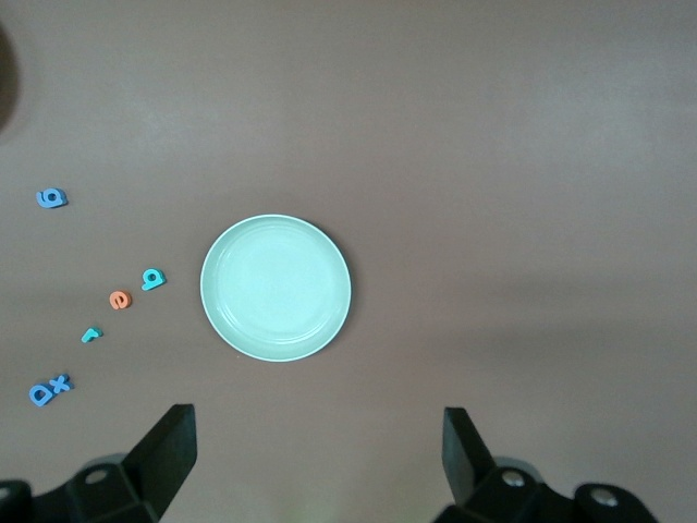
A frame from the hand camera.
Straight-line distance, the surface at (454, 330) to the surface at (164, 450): 50.3cm.
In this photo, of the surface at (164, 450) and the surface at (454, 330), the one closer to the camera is the surface at (164, 450).
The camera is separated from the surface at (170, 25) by 52.0cm.
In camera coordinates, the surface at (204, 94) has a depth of 53.4cm.
